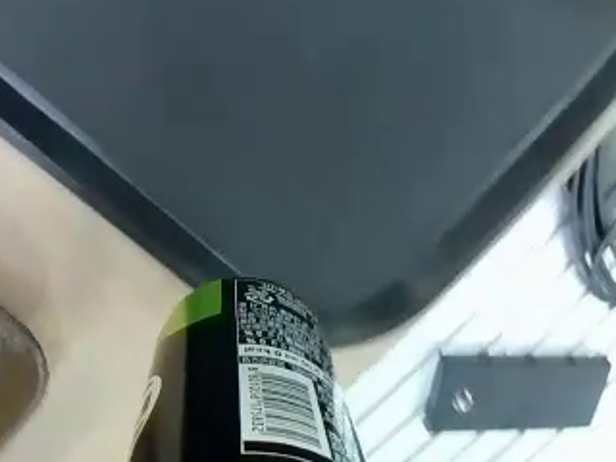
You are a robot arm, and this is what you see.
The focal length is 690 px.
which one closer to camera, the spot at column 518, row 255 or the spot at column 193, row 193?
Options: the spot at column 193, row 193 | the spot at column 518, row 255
the spot at column 193, row 193
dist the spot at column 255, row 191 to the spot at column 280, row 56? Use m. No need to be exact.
0.05 m.
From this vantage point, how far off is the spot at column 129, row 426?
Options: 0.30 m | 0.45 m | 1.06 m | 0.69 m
0.30 m
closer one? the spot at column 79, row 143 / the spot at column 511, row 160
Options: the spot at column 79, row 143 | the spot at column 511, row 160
the spot at column 79, row 143
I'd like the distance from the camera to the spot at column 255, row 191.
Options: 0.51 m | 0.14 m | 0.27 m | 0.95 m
0.27 m
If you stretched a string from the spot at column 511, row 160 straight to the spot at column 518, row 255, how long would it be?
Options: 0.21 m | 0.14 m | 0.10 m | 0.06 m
0.21 m
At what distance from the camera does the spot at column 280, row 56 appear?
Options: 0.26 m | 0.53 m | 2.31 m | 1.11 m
0.26 m
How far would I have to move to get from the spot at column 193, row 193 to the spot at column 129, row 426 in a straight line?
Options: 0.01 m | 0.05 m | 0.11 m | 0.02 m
0.11 m
